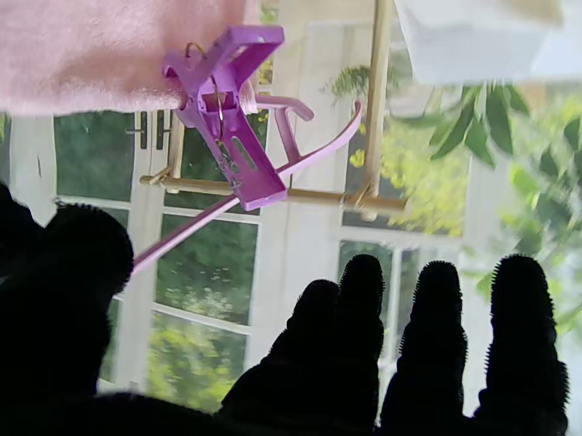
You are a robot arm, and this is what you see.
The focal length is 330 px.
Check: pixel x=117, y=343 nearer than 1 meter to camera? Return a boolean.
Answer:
True
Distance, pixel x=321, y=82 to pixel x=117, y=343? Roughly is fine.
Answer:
0.63 meters.
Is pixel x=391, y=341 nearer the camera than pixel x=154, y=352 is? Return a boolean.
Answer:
True
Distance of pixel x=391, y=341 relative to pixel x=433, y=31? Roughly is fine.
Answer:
0.44 meters.
